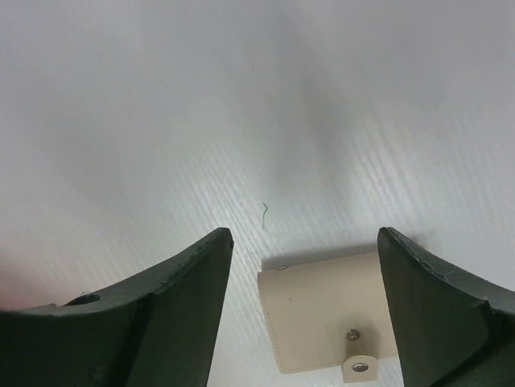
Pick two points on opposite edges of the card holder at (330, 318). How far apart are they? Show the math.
Physical span ≈ 7.2 cm
Edge pixels: (316, 262), (336, 366)
Span in the image = sqrt((336 - 316)^2 + (366 - 262)^2) = 106 px
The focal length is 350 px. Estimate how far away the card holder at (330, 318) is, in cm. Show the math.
Distance from the camera = focal length * physical span / span in the image = 350 * 7.2 / 106 = 23.8 cm
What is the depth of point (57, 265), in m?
0.226
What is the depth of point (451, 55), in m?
0.194
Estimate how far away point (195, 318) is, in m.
0.102
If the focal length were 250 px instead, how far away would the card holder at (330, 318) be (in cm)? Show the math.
Distance from the camera = focal length * physical span / span in the image = 250 * 7.2 / 106 = 17.0 cm
